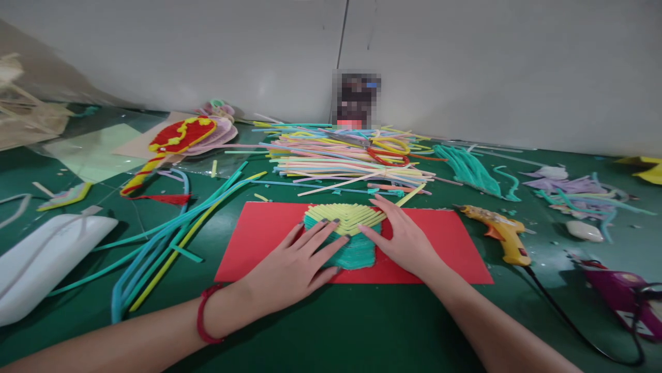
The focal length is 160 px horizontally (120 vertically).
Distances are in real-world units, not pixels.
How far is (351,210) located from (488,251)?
252 mm

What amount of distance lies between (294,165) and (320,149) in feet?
0.248

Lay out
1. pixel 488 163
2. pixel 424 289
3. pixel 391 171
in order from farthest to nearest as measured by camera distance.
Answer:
pixel 488 163
pixel 391 171
pixel 424 289

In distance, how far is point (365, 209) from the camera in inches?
11.19

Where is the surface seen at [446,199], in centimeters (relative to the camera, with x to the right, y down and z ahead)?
(25.0, 3.7, 33.5)

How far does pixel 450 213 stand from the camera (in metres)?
0.311

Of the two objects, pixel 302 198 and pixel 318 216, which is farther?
pixel 302 198

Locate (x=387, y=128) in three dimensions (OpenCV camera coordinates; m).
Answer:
(0.156, -0.199, 0.417)

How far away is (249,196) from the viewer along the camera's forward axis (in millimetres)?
297

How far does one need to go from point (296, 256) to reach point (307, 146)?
266mm

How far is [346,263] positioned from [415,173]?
25.8 cm

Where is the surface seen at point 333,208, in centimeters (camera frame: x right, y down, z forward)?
(1.1, 5.1, 27.9)

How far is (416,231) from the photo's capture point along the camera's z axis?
0.234 m

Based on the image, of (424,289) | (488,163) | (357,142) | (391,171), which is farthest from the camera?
(488,163)

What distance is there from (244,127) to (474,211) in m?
0.575

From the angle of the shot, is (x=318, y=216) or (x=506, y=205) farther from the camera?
(x=506, y=205)

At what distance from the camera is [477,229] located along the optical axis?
29.8cm

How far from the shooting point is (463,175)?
14.76 inches

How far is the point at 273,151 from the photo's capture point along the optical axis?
334 mm

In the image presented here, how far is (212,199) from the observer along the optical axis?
27.5 centimetres

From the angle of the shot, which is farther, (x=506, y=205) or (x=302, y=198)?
(x=506, y=205)

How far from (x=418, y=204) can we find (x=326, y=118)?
35.5 centimetres

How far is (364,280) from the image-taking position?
0.736ft
